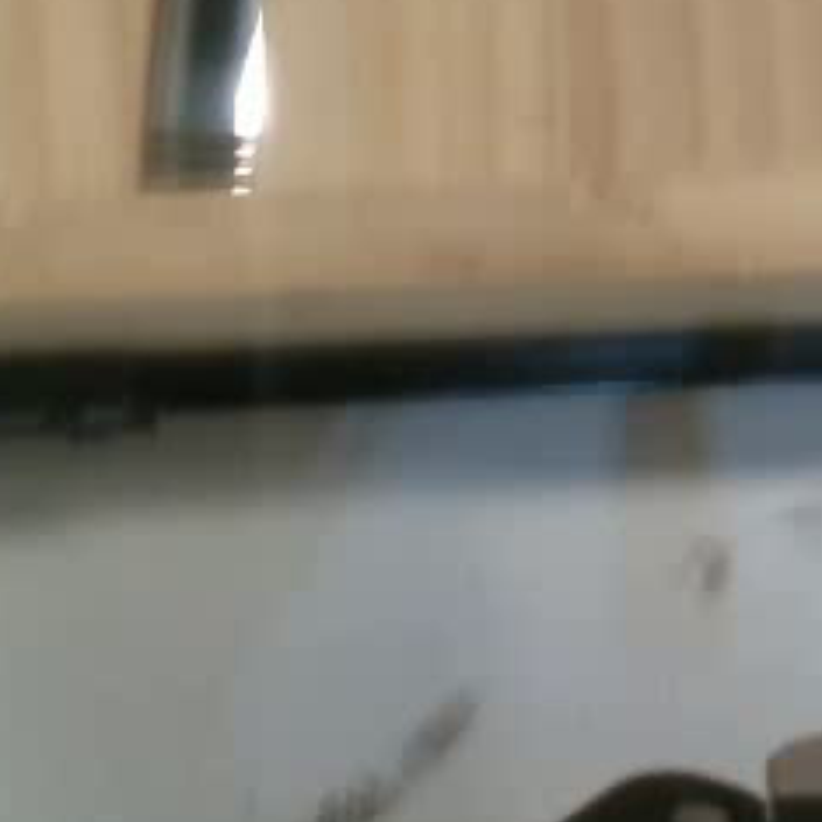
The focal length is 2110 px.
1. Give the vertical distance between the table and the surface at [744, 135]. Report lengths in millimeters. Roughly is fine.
25 mm.
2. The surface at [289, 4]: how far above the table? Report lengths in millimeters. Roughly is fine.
28 mm.
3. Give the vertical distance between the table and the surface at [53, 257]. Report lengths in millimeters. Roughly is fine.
117 mm.
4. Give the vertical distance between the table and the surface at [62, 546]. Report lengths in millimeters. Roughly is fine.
0 mm.
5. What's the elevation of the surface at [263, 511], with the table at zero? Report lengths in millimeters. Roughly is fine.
0 mm.
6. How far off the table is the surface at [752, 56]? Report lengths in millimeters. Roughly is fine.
26 mm.
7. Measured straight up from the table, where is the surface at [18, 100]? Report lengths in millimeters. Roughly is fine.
30 mm.
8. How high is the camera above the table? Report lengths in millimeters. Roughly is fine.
403 mm.
